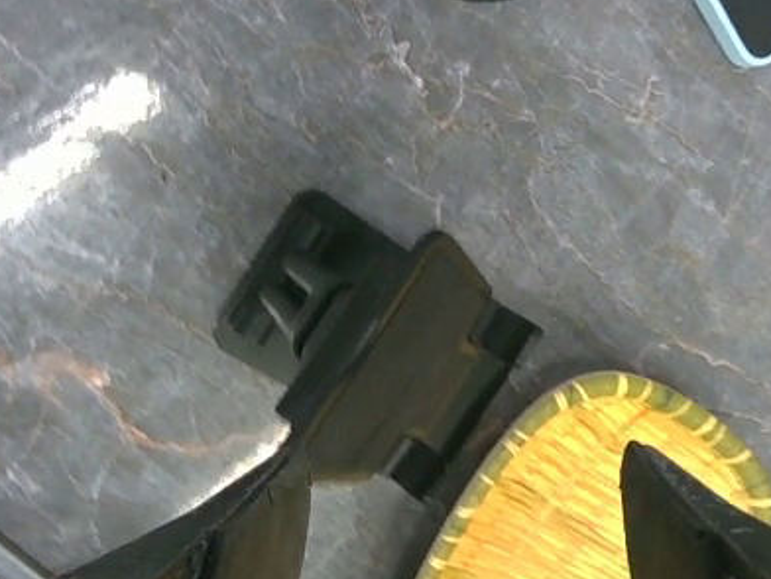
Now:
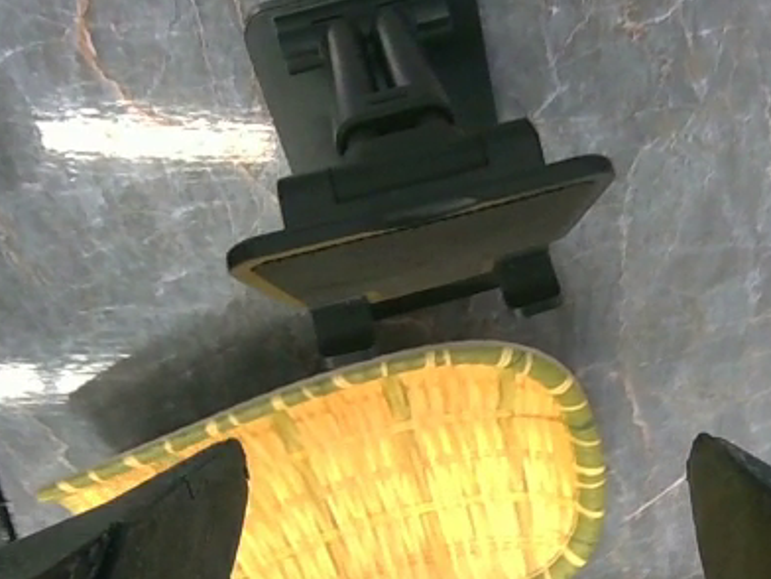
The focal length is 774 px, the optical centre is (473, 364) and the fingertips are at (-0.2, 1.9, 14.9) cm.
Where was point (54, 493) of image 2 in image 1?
out of view
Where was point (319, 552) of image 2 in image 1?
out of view
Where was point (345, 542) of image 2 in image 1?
out of view
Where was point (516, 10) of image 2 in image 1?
[366, 183]
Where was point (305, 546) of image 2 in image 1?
out of view
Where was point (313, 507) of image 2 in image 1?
out of view
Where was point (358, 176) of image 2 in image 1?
[313, 370]
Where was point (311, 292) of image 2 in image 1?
[361, 459]
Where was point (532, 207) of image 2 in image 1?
[423, 293]
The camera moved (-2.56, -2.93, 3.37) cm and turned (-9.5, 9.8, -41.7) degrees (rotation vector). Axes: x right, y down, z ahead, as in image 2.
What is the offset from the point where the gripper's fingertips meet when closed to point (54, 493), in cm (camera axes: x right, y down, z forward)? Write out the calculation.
In image 1: out of view, so can't triangulate
Depth ≈ 28.4 cm
Right of the camera ≈ -15.6 cm
Down from the camera ≈ 4.8 cm
Offset = (right, down, depth) − fingertips = (-15.6, 4.8, 28.4) − (-0.2, 1.9, 14.9) = (-15.4, 2.9, 13.5) cm
Between the fingers? no
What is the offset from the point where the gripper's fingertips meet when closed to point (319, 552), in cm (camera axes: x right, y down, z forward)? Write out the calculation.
In image 1: out of view, so can't triangulate
Depth ≈ 35.8 cm
Right of the camera = (x − centre x) × depth ÷ focal length = (319 − 473) × 35.8 ÷ 774 = -7.1 cm
Down from the camera = (y − centre y) × depth ÷ focal length = (552 − 364) × 35.8 ÷ 774 = 8.7 cm
Offset = (right, down, depth) − fingertips = (-7.1, 8.7, 35.8) − (-0.2, 1.9, 14.9) = (-6.9, 6.8, 20.9) cm
Between the fingers? no
